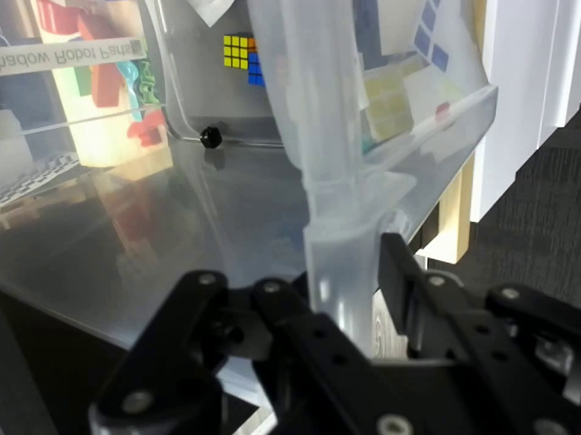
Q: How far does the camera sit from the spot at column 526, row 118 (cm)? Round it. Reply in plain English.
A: Seen from the camera, the spot at column 526, row 118 lies at a depth of 58 cm.
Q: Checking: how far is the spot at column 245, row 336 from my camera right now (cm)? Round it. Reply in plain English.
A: Relative to the camera, the spot at column 245, row 336 sits at a depth of 10 cm.
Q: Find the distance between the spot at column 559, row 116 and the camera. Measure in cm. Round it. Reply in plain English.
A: In camera coordinates, the spot at column 559, row 116 has a depth of 77 cm.
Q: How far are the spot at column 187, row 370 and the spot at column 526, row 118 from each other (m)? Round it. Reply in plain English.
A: The Euclidean distance from the spot at column 187, row 370 to the spot at column 526, row 118 measures 0.61 m.
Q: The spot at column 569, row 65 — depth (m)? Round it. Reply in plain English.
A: The spot at column 569, row 65 appears at a camera distance of 0.74 m.
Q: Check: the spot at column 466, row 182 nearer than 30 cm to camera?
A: No.
